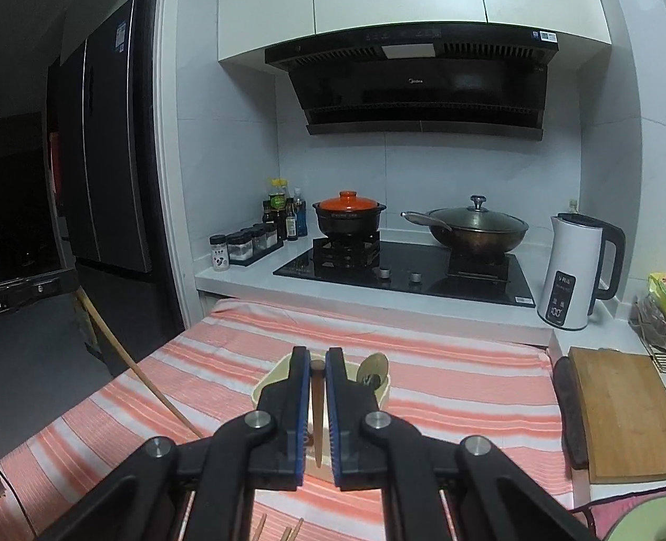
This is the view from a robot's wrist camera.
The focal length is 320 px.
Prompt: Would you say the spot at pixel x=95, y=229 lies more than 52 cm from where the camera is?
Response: Yep

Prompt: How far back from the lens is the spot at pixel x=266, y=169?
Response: 128.3 cm

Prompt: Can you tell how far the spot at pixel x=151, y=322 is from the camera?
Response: 108.4 cm

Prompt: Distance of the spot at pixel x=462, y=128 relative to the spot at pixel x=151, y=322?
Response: 138.1 cm

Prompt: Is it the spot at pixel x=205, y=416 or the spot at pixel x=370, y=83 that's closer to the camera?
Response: The spot at pixel x=205, y=416

